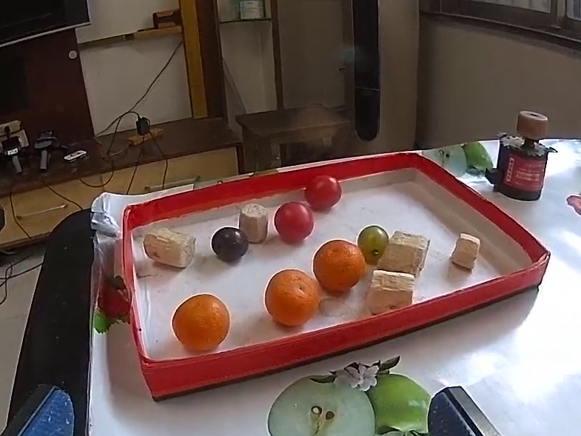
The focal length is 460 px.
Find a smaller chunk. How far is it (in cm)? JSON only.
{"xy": [168, 247], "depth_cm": 34.6}
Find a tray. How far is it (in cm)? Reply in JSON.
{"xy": [394, 190], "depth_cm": 43.7}
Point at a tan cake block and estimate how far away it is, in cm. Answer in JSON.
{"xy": [406, 250], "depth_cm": 30.6}
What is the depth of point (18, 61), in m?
1.763
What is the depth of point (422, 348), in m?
0.268
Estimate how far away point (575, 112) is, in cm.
125.6
